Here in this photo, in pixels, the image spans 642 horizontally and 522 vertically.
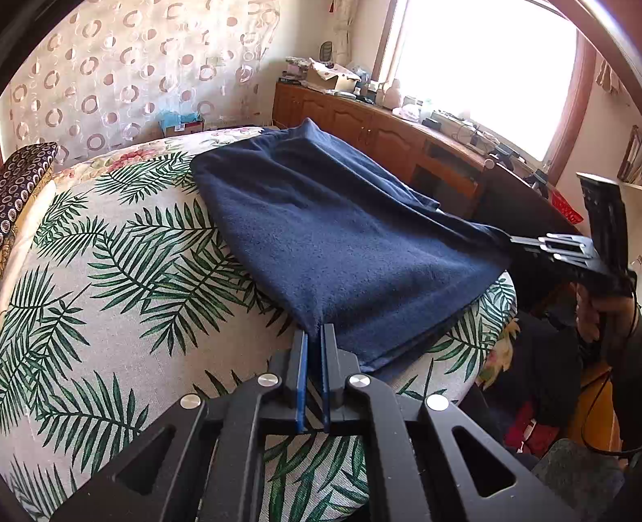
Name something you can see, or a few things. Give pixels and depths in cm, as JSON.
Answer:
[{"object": "dark navy fleece garment", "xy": [340, 229], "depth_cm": 19.7}, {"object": "palm-leaf bedspread", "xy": [117, 282], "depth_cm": 15.3}]

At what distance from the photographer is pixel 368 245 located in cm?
18.8

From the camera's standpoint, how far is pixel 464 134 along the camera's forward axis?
4.064 ft

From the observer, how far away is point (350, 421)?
63mm

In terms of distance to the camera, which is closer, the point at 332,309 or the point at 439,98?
the point at 332,309

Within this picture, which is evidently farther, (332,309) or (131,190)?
(131,190)

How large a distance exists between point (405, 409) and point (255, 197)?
0.197m

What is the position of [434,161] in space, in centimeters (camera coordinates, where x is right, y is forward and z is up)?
(59.2, 114.4, 52.3)

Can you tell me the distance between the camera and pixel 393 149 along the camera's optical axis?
1.298 m

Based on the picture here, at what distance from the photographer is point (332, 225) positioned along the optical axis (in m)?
0.198

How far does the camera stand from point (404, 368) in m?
0.158

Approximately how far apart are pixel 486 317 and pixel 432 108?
1670 millimetres

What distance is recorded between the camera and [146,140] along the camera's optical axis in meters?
1.418

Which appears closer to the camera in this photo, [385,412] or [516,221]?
[385,412]

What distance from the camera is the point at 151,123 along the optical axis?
4.484 feet

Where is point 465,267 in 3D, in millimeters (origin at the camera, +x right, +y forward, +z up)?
(125, 191, -5)

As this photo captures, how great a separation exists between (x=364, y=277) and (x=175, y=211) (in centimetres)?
19.9

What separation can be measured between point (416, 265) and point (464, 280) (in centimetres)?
5.0
